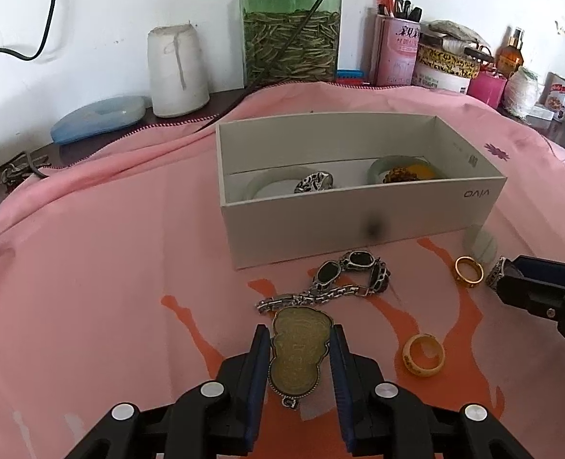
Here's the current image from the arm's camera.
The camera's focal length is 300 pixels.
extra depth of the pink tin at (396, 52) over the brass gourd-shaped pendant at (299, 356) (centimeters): 22.2
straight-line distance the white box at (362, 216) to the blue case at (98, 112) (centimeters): 37.2
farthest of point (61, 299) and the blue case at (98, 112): blue case at (98, 112)
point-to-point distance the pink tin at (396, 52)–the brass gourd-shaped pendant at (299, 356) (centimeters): 40.5
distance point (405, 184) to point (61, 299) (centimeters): 21.9
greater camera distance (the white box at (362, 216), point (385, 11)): point (385, 11)
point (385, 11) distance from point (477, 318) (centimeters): 40.1
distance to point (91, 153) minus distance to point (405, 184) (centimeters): 15.3
